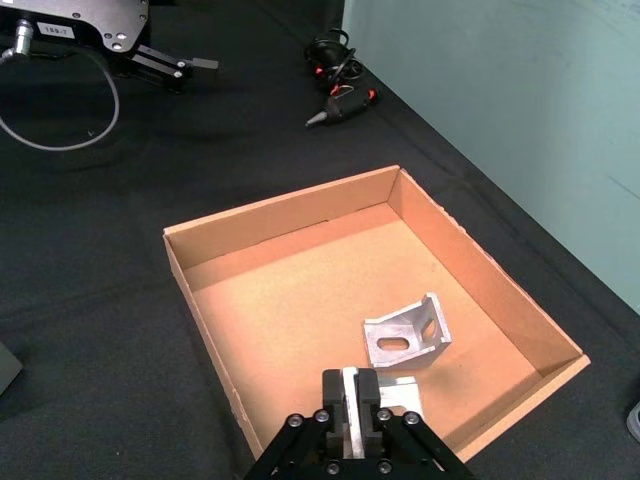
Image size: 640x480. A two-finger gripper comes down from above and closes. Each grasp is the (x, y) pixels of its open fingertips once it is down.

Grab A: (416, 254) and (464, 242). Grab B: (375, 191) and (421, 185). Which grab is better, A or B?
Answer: A

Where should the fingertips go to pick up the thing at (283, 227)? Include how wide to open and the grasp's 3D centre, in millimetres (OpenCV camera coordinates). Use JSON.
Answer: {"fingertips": [[465, 404], [510, 460]], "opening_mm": 37, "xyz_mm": [100, 114, 233]}

